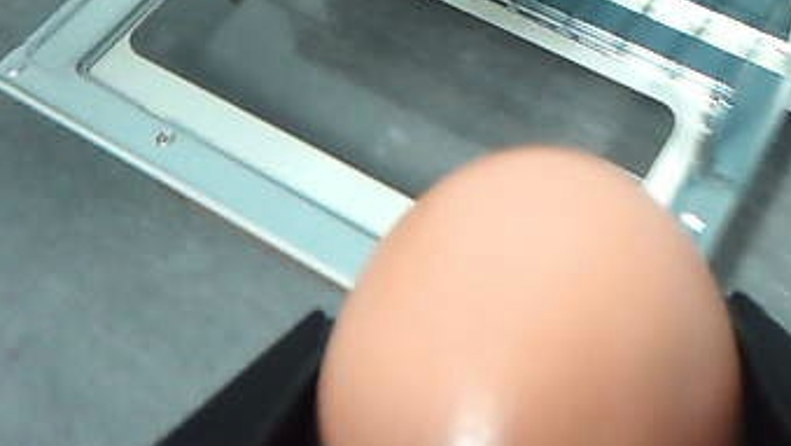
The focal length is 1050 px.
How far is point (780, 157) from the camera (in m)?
0.46
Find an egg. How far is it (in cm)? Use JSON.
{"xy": [528, 402], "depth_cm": 8.7}
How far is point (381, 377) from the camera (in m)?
0.09
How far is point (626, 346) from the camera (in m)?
0.09
